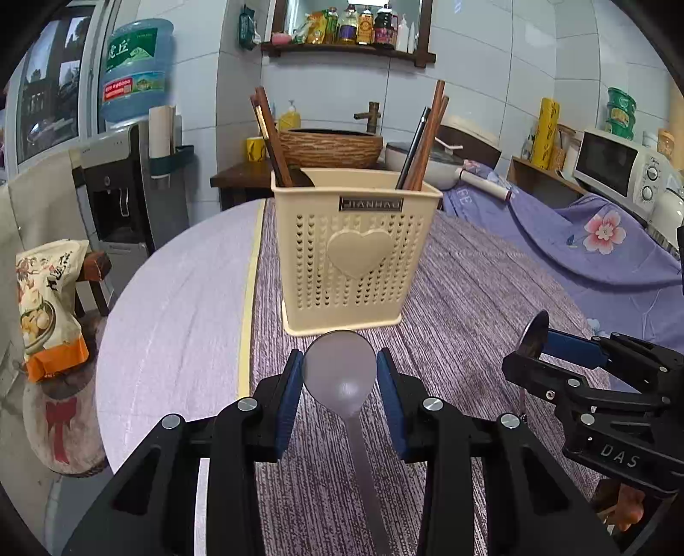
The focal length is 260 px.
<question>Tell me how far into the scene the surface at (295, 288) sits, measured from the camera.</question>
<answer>23.3 cm</answer>
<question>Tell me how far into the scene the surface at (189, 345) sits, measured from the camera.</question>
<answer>24.0 cm</answer>
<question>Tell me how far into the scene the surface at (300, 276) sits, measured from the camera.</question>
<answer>22.5 cm</answer>
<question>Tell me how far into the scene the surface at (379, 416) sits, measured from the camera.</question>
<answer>20.3 cm</answer>
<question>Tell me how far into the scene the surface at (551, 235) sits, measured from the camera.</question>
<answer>61.7 cm</answer>
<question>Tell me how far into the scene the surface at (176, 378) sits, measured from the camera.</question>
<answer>20.5 cm</answer>
